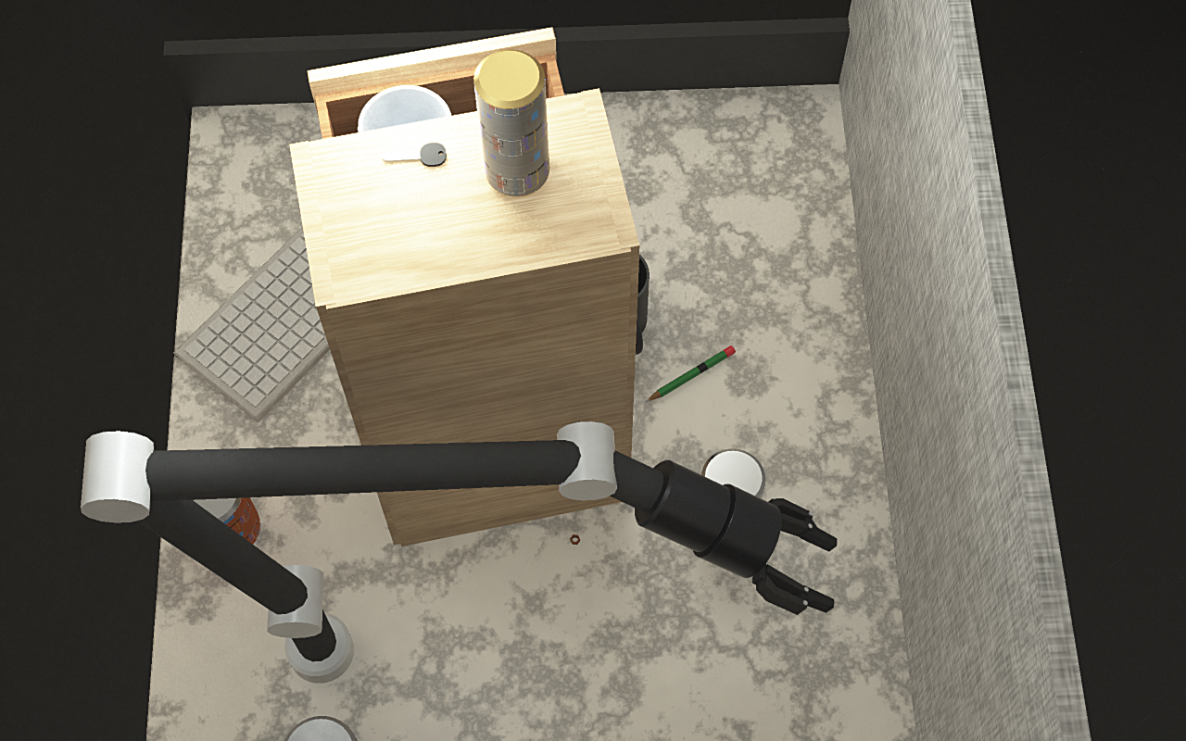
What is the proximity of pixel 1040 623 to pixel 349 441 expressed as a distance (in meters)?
0.881

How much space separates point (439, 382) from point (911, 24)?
1.893 ft

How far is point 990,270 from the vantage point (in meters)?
1.383

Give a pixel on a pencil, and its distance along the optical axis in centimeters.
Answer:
[692, 373], 192.7 centimeters

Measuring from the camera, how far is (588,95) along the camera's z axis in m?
1.432

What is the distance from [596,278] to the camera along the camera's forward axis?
4.585 feet

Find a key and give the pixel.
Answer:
[424,155]

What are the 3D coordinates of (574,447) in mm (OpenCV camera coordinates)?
(-16, 69, 1541)

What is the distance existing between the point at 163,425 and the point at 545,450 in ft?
4.306

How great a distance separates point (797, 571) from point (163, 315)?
1.329 metres

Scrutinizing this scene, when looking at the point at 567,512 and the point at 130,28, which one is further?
the point at 130,28

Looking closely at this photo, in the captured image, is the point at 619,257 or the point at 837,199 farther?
the point at 837,199

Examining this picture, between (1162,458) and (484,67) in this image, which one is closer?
(484,67)

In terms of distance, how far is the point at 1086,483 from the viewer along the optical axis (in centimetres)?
262.9

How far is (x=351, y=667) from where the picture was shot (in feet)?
5.890

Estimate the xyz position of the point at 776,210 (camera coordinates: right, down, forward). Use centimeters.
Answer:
(21.7, -18.8, 202.8)

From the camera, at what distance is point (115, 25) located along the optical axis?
3.004m

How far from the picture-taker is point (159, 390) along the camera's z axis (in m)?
2.703

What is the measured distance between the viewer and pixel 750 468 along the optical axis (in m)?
1.757
